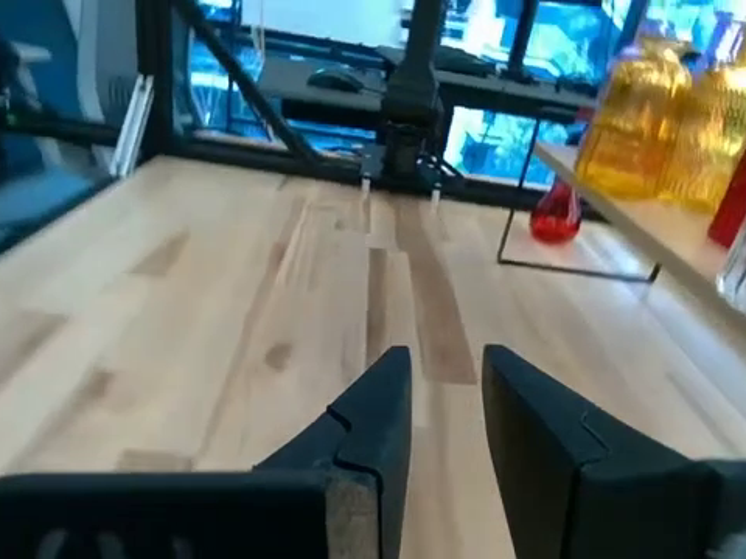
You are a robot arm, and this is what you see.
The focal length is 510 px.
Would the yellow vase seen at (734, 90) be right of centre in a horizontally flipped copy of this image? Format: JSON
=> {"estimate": "no"}
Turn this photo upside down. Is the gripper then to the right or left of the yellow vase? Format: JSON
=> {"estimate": "right"}
